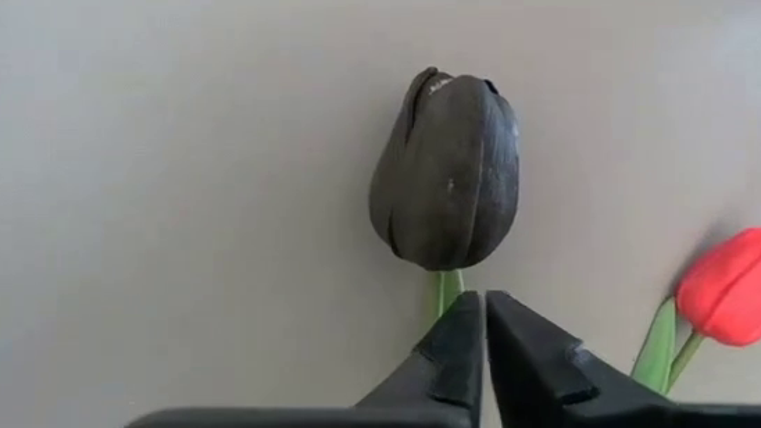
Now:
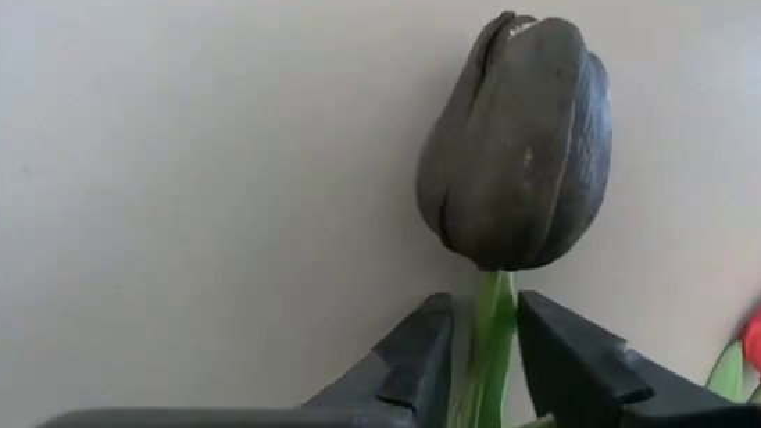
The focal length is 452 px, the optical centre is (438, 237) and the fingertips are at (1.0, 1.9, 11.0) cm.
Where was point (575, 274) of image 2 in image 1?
[515, 251]
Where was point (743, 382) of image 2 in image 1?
[676, 333]
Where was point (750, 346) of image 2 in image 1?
[681, 300]
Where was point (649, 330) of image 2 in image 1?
[589, 291]
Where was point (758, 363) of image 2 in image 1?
[688, 314]
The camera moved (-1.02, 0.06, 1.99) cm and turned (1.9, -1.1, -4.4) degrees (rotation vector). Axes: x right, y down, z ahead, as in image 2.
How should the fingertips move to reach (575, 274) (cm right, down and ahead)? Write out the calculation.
In image 1: (515, 251)
Lens distortion: small
Corrected for the turn = (515, 251) rotated by (-1.9, 1.1, 4.4) degrees = (522, 272)
Shift in x = 522 - 575 = -53 px
Pixels from centre = 522 - 438 = 84 px
Depth = (focal length * move right - pixels from centre * move ahead) / shift = (452 * (-1.02) - 84 * 1.99) / (-53) = (-461.04 - 167.16) / (-53) = -628.2 / (-53) = 11.9 cm
Right of the camera = (x - centre x) * depth / focal length = (575 - 438) * 11.9 / 452 = 3.6 cm
Down from the camera = (y - centre y) * depth / focal length = (274 - 237) * 11.9 / 452 = 1.0 cm
From the fingertips = (right, down, depth) - fingertips = (3.6, 1.0, 11.9) - (1.0, 1.9, 11.0) = (2.6, -0.9, 0.9) cm
Between the fingers? maybe
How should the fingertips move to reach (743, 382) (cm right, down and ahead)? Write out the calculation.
In image 1: (676, 333)
Lens distortion: small
Corrected for the turn = (676, 333) rotated by (-1.9, 1.1, 4.4) degrees = (680, 369)
Shift in x = 680 - 743 = -63 px
Pixels from centre = 680 - 438 = 242 px
Depth = (focal length * move right - pixels from centre * move ahead) / shift = (452 * (-1.02) - 242 * 1.99) / (-63) = (-461.04 - 481.58) / (-63) = -942.62 / (-63) = 15.0 cm
Right of the camera ~ 10.3 cm
Down from the camera ~ 4.9 cm
From the fingertips = (right, down, depth) - fingertips = (10.3, 4.9, 15.0) - (1.0, 1.9, 11.0) = (9.3, 3.0, 4.0) cm
Between the fingers? no
